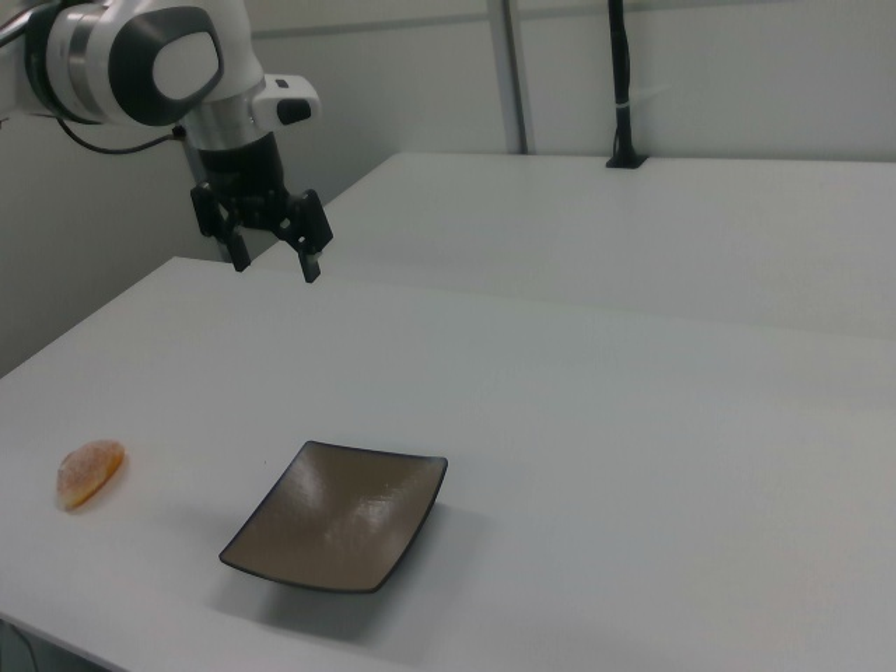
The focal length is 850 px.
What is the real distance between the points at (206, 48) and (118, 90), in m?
0.084
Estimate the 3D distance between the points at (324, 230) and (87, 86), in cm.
27.1
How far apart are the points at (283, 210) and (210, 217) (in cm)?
10.1
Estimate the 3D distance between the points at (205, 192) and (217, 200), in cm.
1.6
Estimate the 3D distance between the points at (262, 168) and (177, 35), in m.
0.171
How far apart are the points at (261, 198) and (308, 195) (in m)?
0.049
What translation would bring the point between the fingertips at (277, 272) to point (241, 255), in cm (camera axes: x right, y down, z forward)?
-4.2, -1.9, 0.6
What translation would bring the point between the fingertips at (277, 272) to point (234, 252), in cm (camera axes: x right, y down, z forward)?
-4.6, -2.1, -0.6
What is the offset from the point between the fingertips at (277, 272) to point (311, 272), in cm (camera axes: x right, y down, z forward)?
4.2, 0.2, -3.2
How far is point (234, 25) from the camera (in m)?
0.746
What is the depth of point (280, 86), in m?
0.814
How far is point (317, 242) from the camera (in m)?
0.865
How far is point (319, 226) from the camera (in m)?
0.876
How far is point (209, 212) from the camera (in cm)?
90.6
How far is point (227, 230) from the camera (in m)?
0.900
